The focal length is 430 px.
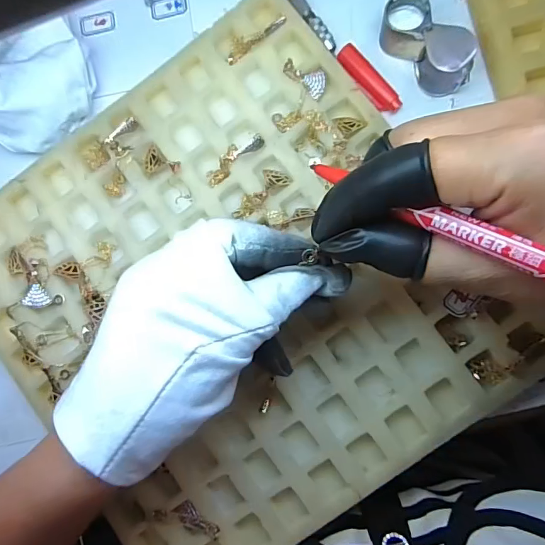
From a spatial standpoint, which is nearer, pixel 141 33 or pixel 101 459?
pixel 101 459

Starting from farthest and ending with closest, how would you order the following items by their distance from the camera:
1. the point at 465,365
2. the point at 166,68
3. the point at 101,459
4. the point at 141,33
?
the point at 141,33
the point at 166,68
the point at 465,365
the point at 101,459

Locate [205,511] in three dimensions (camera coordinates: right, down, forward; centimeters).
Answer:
(-3.7, 13.2, 22.5)

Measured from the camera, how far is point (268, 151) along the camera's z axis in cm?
24.5

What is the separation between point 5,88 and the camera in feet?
0.777

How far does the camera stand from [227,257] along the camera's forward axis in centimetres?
17.0

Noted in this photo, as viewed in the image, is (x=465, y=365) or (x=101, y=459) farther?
(x=465, y=365)

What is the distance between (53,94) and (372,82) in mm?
182

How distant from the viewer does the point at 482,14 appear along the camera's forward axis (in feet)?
0.818

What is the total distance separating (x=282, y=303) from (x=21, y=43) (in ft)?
0.733

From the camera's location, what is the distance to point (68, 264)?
0.242 m

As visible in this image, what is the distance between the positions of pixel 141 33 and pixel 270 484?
28.3 cm

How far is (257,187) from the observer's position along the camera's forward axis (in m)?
0.244

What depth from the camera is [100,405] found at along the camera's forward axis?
0.151 meters

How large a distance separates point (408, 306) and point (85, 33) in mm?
261

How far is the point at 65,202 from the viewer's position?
24.9cm

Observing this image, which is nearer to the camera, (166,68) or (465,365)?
(465,365)

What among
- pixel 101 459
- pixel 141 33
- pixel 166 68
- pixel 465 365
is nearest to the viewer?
pixel 101 459

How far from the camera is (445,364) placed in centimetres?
22.8

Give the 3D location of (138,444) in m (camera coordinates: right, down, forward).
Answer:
(-0.050, 0.064, 0.151)

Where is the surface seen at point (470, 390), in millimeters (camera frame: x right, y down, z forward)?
(102, 62, 225)

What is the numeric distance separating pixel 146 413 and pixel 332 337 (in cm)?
11.8

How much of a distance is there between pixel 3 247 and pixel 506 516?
1.032ft
